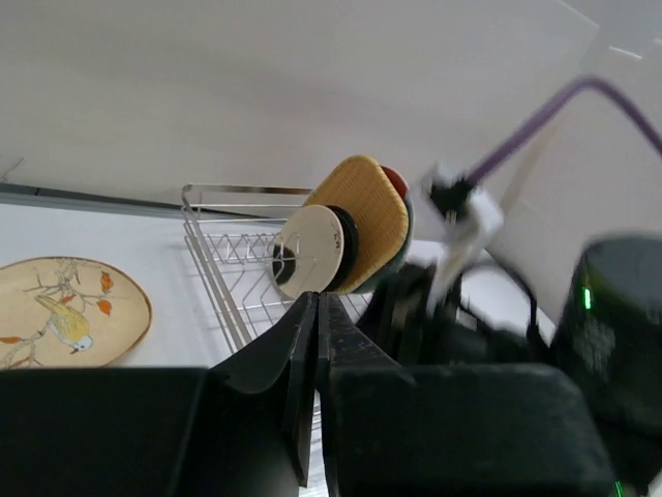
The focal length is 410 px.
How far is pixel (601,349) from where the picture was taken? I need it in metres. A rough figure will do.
roughly 0.15 m
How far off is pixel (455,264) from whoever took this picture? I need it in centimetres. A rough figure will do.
roughly 20 cm
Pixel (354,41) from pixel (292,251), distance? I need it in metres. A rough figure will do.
roughly 0.37 m
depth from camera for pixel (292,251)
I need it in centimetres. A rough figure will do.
roughly 65 cm
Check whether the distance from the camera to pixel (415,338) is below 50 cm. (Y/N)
Y
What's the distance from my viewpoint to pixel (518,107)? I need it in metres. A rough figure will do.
roughly 0.88 m
